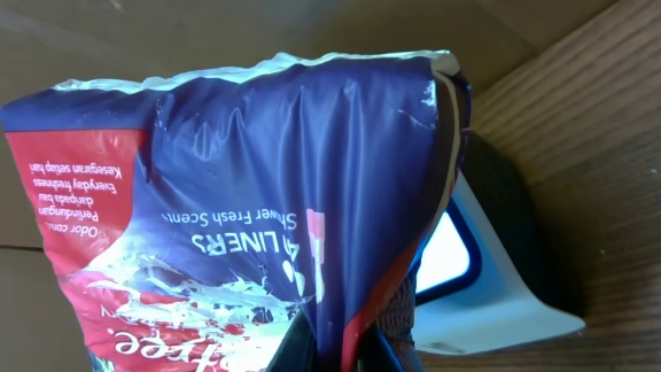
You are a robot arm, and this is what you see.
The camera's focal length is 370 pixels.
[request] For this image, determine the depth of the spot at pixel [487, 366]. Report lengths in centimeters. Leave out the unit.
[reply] 21.4
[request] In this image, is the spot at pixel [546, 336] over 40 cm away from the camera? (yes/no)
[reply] no
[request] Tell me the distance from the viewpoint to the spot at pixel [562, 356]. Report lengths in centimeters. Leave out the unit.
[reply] 18.2
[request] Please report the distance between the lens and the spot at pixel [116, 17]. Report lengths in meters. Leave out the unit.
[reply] 0.212
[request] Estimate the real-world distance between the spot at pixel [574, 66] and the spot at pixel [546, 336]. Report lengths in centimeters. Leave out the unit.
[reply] 14.7
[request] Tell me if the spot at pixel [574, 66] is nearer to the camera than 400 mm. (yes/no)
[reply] yes
